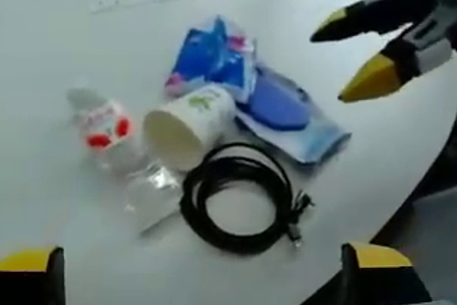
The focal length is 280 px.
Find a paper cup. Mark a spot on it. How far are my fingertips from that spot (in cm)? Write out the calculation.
Where the fingertips would meet: at (189, 239), depth: about 12.4 cm
Paper cup: at (183, 128), depth: about 25.2 cm
Forward = object depth - fingertip depth = 25.2 - 12.4 = 12.8 cm
Right of the fingertips: about -0.8 cm
Down from the fingertips: about -5.2 cm
Total distance = sqrt(forward^2 + right^2 + down^2) = sqrt(12.8^2 + (-0.8)^2 + (-5.2)^2) = 13.8 cm
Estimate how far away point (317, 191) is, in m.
0.293
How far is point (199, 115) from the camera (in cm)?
26.3
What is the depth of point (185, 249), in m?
0.241
